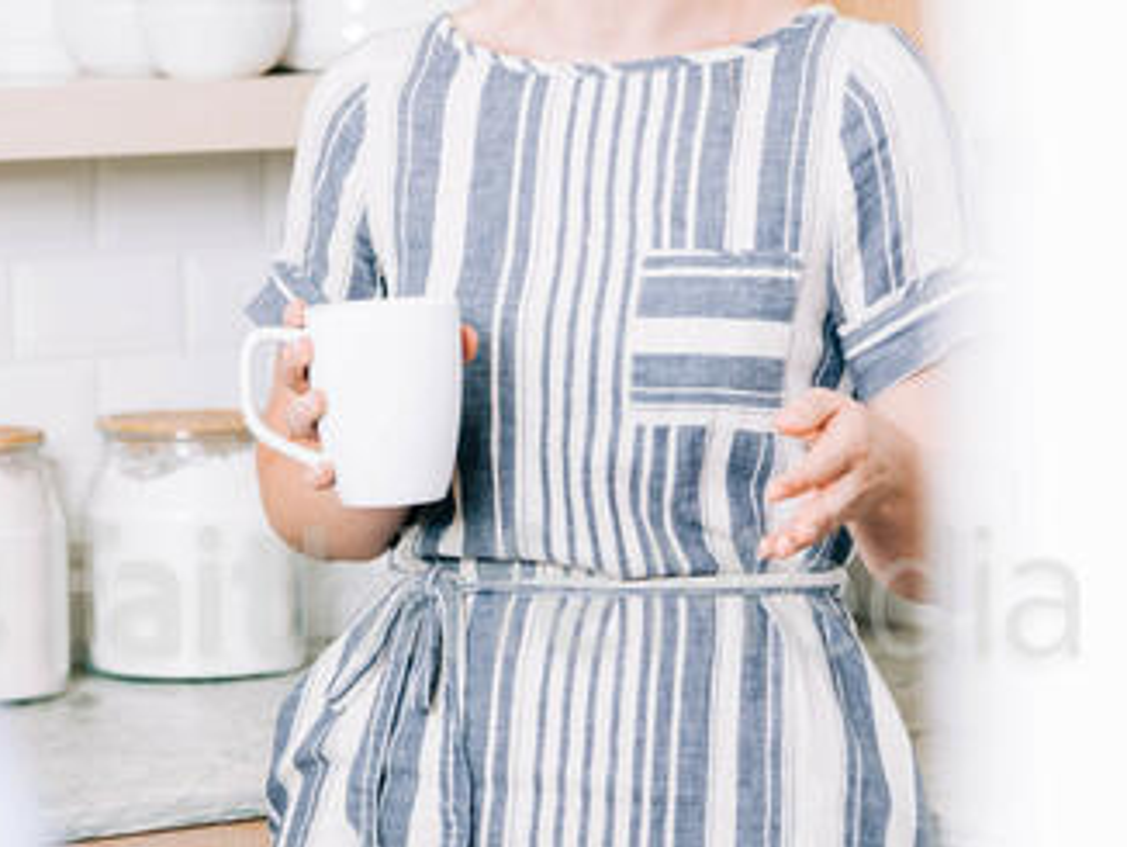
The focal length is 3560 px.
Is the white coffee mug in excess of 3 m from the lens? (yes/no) no
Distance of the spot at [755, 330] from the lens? 1.86 m
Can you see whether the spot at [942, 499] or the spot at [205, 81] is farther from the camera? the spot at [205, 81]
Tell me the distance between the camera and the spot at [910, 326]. 1.85 m
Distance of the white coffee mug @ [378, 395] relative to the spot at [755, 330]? 0.22 m
